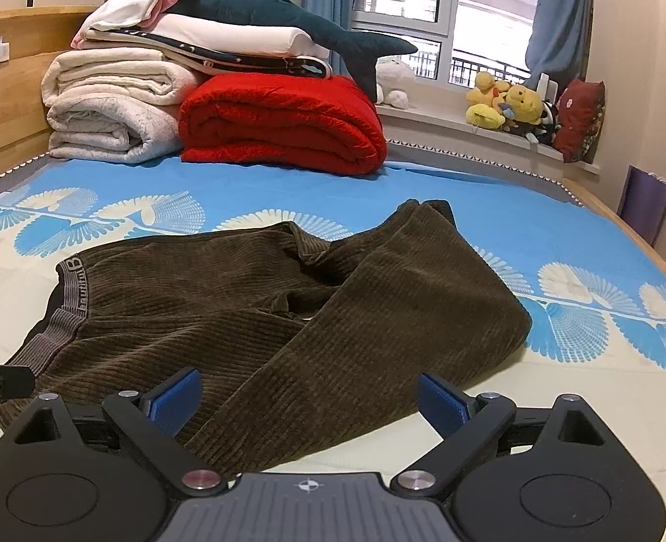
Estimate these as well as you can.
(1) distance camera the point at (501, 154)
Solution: 131.9 cm
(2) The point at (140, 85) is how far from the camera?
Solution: 88.7 cm
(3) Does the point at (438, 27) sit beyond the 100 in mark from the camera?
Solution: no
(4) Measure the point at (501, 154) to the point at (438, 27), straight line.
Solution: 110.1 cm
